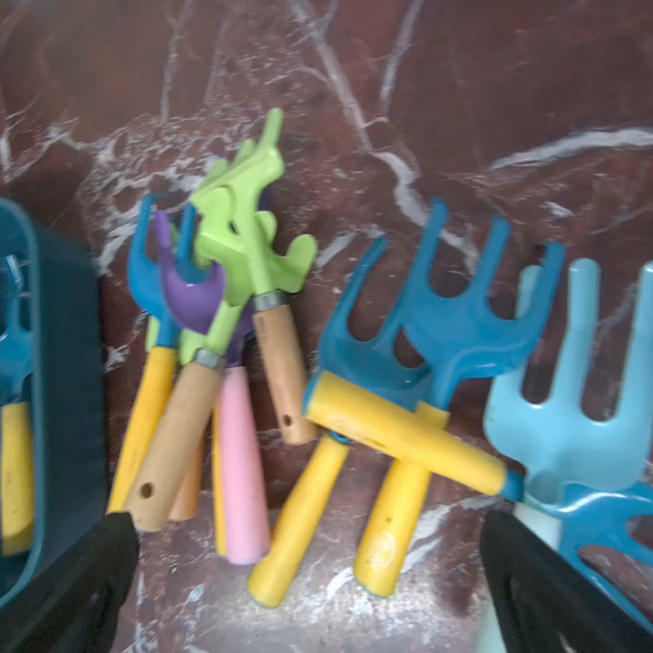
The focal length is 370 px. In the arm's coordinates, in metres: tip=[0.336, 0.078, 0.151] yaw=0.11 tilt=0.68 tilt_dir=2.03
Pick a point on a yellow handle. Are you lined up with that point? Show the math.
Yellow handle: at (16, 420)
Spot straight below the gripper: (367, 446)
Offset right in the image: about -0.262 m
Offset up in the image: about 0.009 m
Image right, in the arm's axes = (cos(yaw), sin(yaw)) = (cos(0.11), sin(0.11)) = (0.994, 0.110)
Image up, in the arm's axes = (-sin(yaw), cos(yaw)) = (-0.110, 0.994)
Move = offset right * image right + offset up * image up = -0.262 * (0.994, 0.110) + 0.009 * (-0.110, 0.994) = (-0.261, -0.020) m
Goal = tip + move = (0.336, 0.078) + (-0.261, -0.020) = (0.075, 0.058) m
Distance to move = sqrt((-0.261)^2 + (-0.020)^2) = 0.262 m
Lined up (within 0.02 m)? 0.262 >= 0.02, so no
